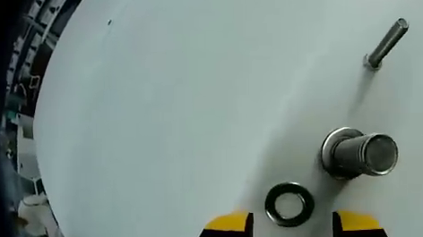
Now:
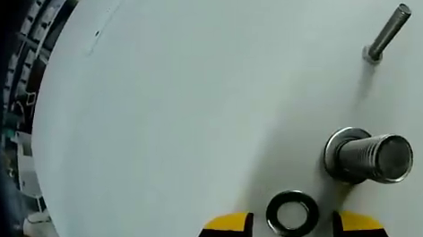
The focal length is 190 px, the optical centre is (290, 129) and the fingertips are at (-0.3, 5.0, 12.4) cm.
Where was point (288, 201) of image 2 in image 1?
[286, 193]
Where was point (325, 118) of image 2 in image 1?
[324, 118]
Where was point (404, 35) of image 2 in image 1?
[404, 45]
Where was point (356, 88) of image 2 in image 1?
[355, 92]
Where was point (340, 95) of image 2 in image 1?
[340, 98]
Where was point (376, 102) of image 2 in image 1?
[374, 107]
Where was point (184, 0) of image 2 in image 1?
out of view
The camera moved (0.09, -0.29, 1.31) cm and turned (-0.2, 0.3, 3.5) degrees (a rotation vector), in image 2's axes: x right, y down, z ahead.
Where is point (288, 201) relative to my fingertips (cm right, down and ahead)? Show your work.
In image 1: (286, 193)
Lens distortion: small
Without the rotation = (286, 193) rotated by (0.2, -0.3, -3.5) degrees = (289, 192)
Shift in y = 192 - 201 = -9 px, too small to triangulate
Estimated depth ≈ 12.6 cm
Right of the camera ≈ -0.1 cm
Down from the camera ≈ 5.1 cm
Offset = (right, down, depth) - fingertips = (-0.1, 5.1, 12.6) - (-0.3, 5.0, 12.4) = (0.2, 0.1, 0.2) cm
Between the fingers? yes
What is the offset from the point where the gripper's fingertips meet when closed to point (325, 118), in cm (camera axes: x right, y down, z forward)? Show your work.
In image 1: (324, 118)
Lens distortion: small
Without the rotation = (324, 118) rotated by (0.2, -0.3, -3.5) degrees = (322, 115)
Shift in x = 322 - 325 = -3 px, too small to triangulate
Estimated depth ≈ 13.5 cm
Right of the camera = (x - centre x) · depth / focal length = (325 - 290) · 13.5 / 190 = 2.5 cm
Down from the camera = (y - centre y) · depth / focal length = (118 - 129) · 13.5 / 190 = -0.8 cm
Offset = (right, down, depth) - fingertips = (2.5, -0.8, 13.5) - (-0.3, 5.0, 12.4) = (2.8, -5.8, 1.1) cm
Between the fingers? no
